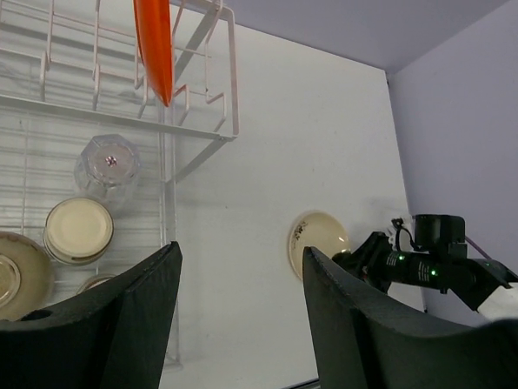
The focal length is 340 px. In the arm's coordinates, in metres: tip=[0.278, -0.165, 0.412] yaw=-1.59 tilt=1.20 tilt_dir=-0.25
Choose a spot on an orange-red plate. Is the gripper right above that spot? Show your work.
Orange-red plate: pixel (152, 13)
Where the gripper would land: (109, 282)
Error right in the image ≈ -0.038 m (measured parallel to the ground, though from here the point appears right of the landing spot)
Error up in the image ≈ 0.165 m
Image right, in the arm's axes = (cos(yaw), sin(yaw)) = (cos(-1.59), sin(-1.59)) = (-0.019, -1.000)
Image up, in the arm's axes = (-sin(yaw), cos(yaw)) = (1.000, -0.019)
Move = error right × image right + error up × image up = -0.038 × (-0.019, -1.000) + 0.165 × (1.000, -0.019) = (0.166, 0.035) m
New position = tip + move = (0.278, -0.165) + (0.166, 0.035) = (0.444, -0.130) m
Length of the move = √(0.166² + 0.035²) = 0.170 m
Lined up (within 0.02 m)? 0.170 ≥ 0.02, so no
